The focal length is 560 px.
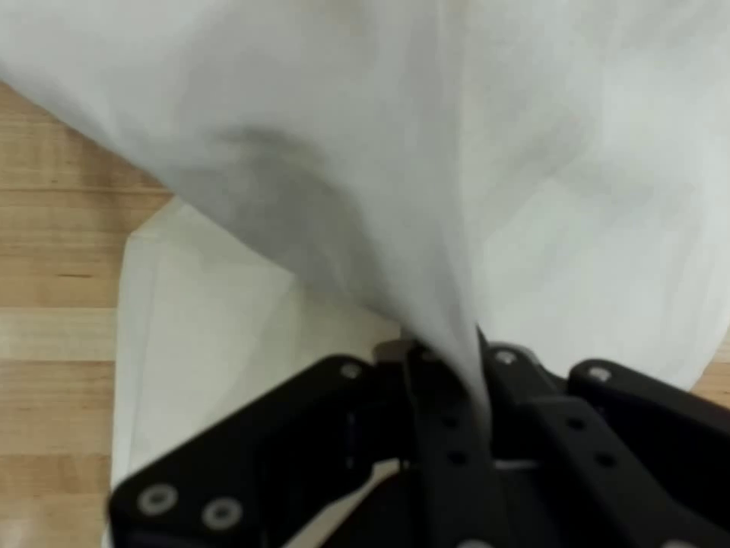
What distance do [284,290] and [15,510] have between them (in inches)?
7.10

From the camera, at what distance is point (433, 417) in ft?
0.318

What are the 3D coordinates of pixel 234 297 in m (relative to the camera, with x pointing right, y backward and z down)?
(-0.053, -0.225, 0.010)

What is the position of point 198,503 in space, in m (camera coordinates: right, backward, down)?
(-0.025, -0.082, 0.034)

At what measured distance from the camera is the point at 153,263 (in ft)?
0.718

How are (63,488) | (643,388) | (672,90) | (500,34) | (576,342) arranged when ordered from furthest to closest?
(63,488) → (576,342) → (672,90) → (500,34) → (643,388)

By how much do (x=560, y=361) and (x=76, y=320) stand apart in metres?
0.202

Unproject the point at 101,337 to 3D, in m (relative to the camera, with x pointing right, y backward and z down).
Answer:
(-0.112, -0.231, 0.027)

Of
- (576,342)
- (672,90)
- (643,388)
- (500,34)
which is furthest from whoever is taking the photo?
(576,342)

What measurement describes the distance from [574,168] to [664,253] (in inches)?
2.14

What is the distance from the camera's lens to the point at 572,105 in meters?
0.203

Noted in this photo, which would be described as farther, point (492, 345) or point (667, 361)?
point (667, 361)

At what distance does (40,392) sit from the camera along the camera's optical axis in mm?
239

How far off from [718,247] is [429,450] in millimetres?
200

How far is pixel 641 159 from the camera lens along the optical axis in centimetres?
21.5

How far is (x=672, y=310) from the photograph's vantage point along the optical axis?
0.777 ft

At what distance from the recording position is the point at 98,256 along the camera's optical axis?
0.216 meters

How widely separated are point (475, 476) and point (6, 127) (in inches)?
7.81

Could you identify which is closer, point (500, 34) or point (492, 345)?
point (492, 345)

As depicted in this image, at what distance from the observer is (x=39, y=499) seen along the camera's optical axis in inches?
10.38

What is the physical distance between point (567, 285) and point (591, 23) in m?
0.096

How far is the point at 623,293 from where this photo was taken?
0.760 feet

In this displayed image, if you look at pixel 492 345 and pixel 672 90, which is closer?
pixel 492 345
